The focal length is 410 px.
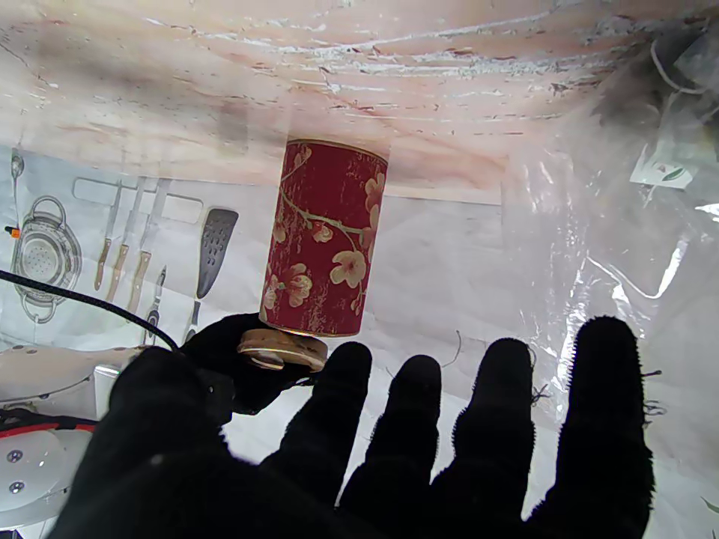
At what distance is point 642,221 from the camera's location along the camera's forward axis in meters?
0.15

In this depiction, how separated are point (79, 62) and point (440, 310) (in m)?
0.44

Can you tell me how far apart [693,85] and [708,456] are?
42.0 centimetres

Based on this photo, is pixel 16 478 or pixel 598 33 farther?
pixel 16 478

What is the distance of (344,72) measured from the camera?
0.22 meters

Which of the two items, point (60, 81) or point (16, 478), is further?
point (60, 81)

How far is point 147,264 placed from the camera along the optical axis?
0.82 m

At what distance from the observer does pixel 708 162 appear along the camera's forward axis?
133 mm

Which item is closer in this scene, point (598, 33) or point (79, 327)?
point (598, 33)

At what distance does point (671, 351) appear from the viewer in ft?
1.34

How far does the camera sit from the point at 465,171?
38.6 centimetres

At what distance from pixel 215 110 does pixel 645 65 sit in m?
0.29

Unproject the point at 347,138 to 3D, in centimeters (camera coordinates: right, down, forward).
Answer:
(-1.0, -10.8, 34.0)

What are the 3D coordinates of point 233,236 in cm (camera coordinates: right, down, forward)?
(-21.4, -5.6, 70.6)

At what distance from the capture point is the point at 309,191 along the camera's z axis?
354mm

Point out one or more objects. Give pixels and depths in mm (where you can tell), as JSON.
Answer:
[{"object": "crinkled clear plastic bag", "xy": [688, 187]}, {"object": "tea bags", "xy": [707, 90], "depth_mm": 126}]

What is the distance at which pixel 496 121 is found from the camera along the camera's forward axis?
0.823 feet

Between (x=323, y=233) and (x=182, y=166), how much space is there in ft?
1.32
